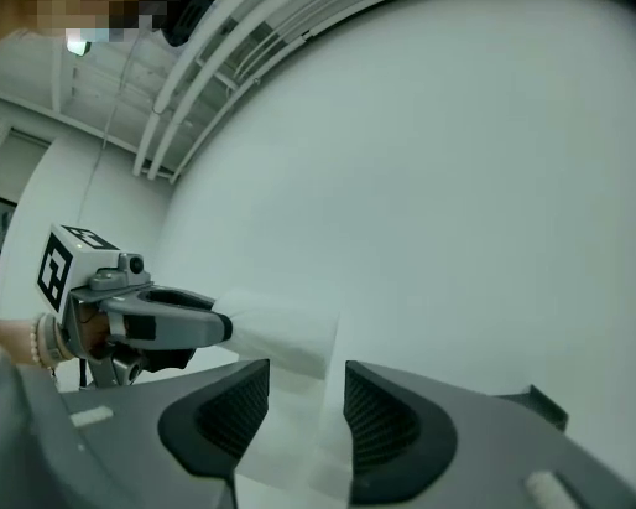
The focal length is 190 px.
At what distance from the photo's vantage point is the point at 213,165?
892mm

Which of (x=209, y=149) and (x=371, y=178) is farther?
(x=209, y=149)

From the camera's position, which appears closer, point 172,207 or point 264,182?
point 264,182

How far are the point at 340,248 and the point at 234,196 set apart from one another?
45.7 cm

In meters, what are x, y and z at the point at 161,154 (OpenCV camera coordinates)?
(-1.411, -0.959, 1.297)

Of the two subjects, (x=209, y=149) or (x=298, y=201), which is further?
(x=209, y=149)

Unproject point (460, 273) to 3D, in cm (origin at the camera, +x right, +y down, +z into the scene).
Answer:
(15.3, 1.7, 17.3)

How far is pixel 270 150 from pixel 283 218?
0.282m

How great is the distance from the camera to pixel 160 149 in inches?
48.93

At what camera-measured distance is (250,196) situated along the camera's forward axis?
0.491 meters

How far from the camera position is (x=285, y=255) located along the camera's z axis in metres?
0.337

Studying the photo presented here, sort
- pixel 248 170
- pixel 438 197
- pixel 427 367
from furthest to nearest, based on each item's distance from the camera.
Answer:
pixel 248 170
pixel 438 197
pixel 427 367

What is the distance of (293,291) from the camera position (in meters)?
0.300

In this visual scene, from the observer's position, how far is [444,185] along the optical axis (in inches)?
8.21

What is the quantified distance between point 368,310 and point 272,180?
382 millimetres

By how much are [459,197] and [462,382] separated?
8.00 inches

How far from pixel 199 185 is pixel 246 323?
1130 mm

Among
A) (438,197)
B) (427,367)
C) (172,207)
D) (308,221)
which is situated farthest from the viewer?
(172,207)

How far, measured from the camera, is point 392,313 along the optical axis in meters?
0.202

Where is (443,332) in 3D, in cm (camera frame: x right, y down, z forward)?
(13.1, 7.8, 16.4)

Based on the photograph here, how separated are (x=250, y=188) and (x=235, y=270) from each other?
241 mm

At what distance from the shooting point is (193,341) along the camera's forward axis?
10.8 centimetres

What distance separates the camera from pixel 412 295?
19.6 cm
